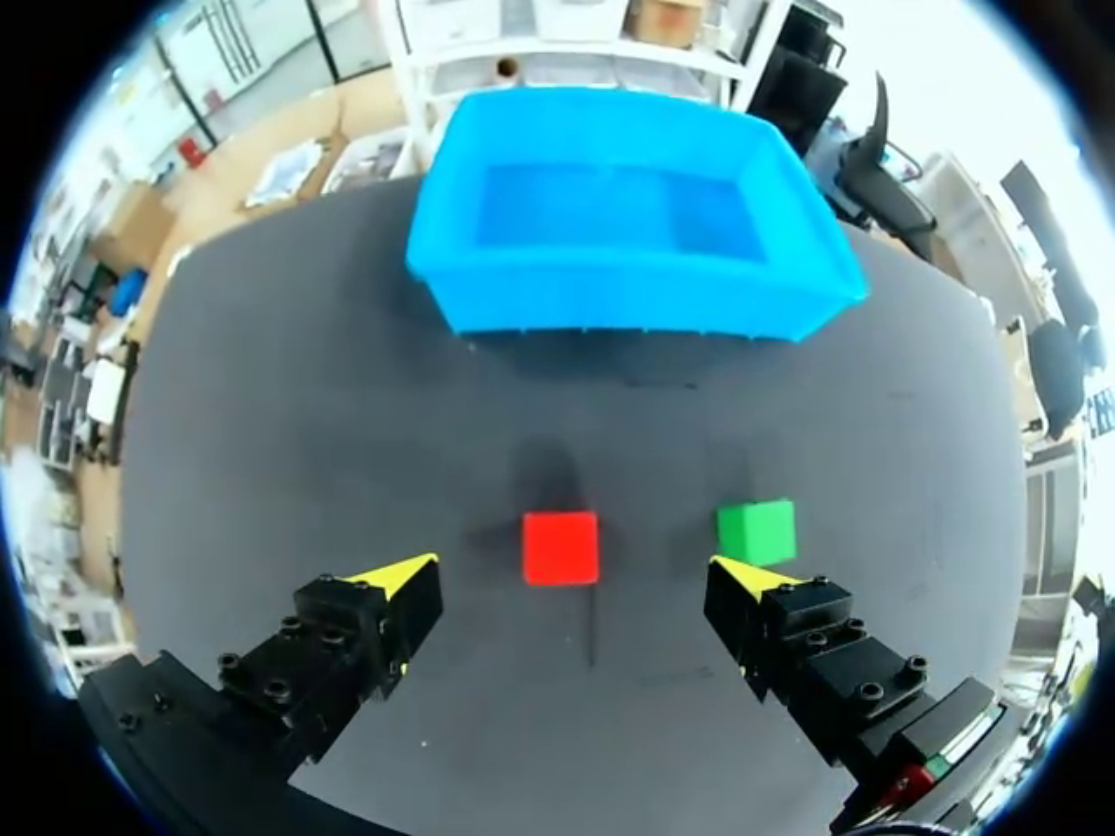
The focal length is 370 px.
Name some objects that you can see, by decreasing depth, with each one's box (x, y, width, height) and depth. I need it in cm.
- blue plastic bin: [408, 87, 460, 254], 21.9 cm
- green cube: [716, 500, 80, 68], 15.2 cm
- red cube: [523, 510, 76, 75], 14.6 cm

